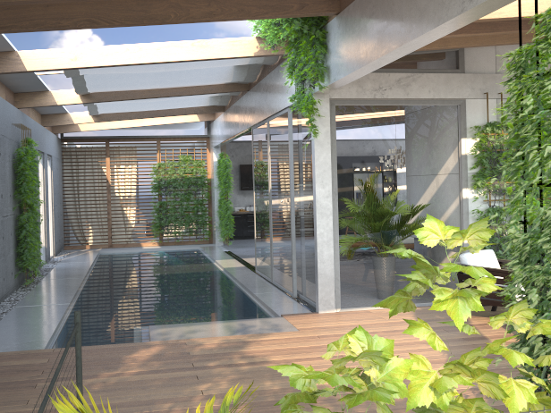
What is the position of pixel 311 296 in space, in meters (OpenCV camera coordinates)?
(0.49, 1.20, 10.62)

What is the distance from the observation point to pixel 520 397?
2.30 meters

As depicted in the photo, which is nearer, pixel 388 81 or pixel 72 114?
pixel 388 81

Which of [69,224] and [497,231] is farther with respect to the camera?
[69,224]

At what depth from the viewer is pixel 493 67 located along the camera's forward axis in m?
10.2

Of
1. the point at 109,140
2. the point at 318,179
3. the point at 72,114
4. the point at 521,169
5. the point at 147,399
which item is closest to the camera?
the point at 521,169

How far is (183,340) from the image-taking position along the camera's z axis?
331 inches

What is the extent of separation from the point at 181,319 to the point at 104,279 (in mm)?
5364

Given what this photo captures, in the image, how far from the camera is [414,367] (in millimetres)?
2190

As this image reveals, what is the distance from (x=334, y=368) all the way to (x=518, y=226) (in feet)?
9.32

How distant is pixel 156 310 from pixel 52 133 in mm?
10183

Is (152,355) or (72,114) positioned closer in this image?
(152,355)

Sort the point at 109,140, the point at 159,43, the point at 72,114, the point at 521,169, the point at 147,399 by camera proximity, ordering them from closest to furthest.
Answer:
1. the point at 521,169
2. the point at 147,399
3. the point at 159,43
4. the point at 72,114
5. the point at 109,140

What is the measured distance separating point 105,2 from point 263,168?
20.0ft

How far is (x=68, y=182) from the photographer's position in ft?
73.6

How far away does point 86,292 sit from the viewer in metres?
13.3

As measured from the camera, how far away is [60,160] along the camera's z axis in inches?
866

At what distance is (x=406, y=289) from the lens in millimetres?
2407

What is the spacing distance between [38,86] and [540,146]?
36.2ft

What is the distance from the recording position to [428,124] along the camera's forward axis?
1005 centimetres

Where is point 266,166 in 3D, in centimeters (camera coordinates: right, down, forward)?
(-15, -68, 1345)

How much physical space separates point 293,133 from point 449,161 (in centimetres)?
244

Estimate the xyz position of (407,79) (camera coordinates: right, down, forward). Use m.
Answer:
(1.67, -1.62, 9.93)
